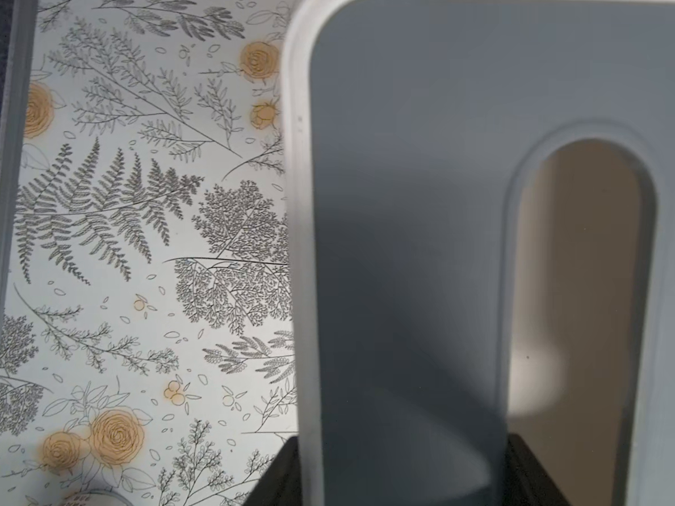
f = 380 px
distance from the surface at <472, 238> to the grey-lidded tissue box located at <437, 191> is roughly 0.011 metres
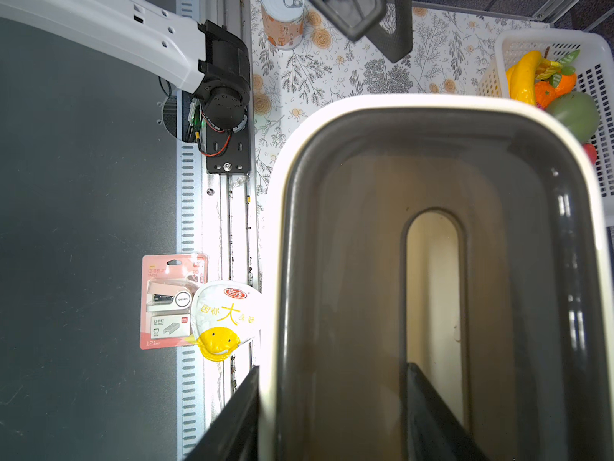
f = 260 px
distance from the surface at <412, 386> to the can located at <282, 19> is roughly 0.535 metres
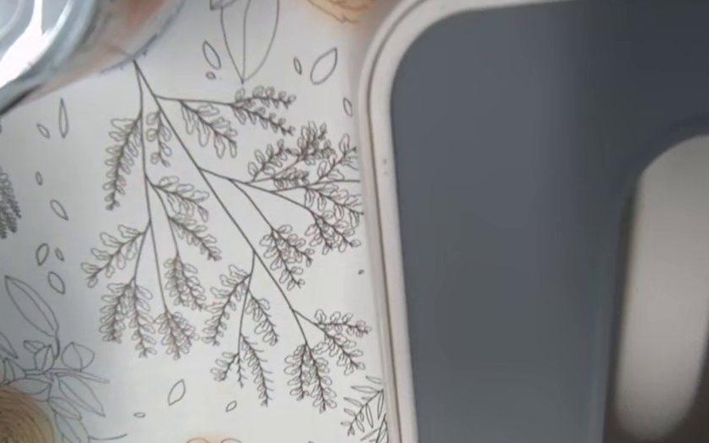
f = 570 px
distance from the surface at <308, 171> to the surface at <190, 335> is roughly 0.060 metres
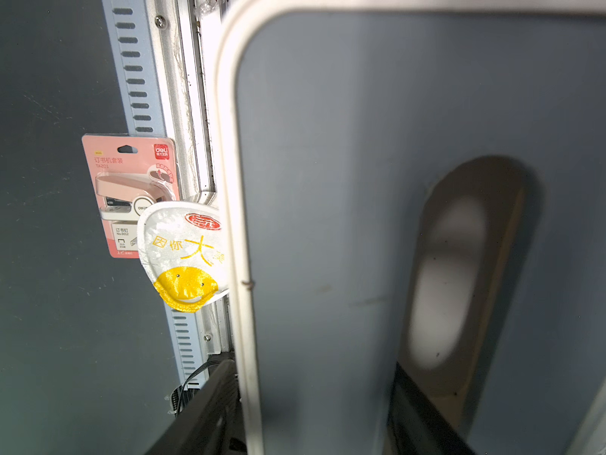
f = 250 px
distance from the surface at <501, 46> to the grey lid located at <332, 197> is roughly 0.043 metres
